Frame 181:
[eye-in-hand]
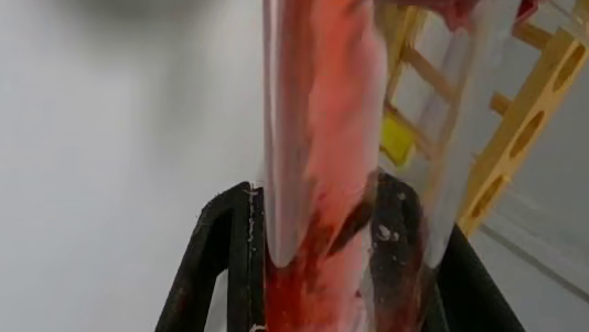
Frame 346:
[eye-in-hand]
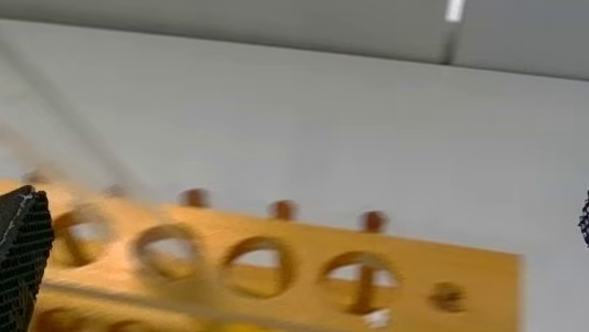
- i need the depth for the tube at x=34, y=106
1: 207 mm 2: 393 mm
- 2
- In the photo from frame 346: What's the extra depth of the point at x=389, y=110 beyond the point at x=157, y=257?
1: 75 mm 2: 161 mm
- 2
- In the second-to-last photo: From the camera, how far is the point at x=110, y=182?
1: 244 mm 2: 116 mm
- 1
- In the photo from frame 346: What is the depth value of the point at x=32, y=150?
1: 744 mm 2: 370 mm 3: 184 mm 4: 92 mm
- 2
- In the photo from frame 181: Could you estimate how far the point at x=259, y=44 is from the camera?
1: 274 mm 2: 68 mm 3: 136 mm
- 1
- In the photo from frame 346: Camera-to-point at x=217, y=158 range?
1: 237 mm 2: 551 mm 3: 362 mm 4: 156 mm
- 3
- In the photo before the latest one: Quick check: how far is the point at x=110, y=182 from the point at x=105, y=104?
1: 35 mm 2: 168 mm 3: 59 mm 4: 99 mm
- 1
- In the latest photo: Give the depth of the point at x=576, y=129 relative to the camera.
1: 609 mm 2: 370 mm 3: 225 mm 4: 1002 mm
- 2
